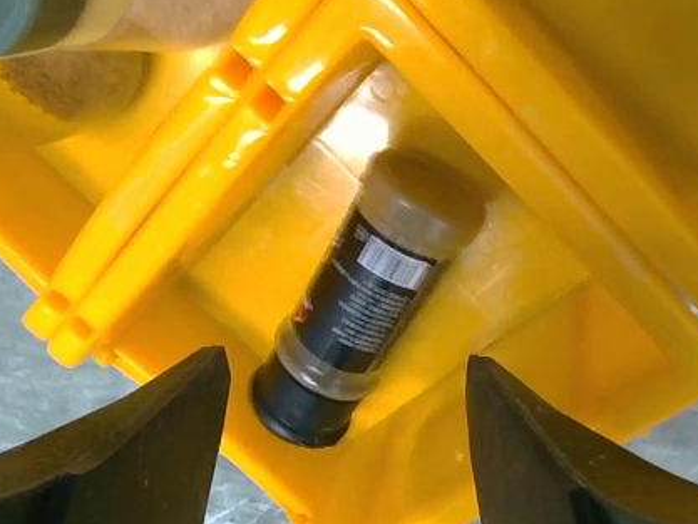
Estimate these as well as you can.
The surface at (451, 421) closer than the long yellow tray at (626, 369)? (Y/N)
N
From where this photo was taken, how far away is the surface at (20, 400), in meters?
around 0.33 m
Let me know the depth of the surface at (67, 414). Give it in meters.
around 0.32 m
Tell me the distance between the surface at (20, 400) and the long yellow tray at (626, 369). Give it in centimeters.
around 29 cm
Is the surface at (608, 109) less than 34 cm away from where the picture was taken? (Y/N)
Y
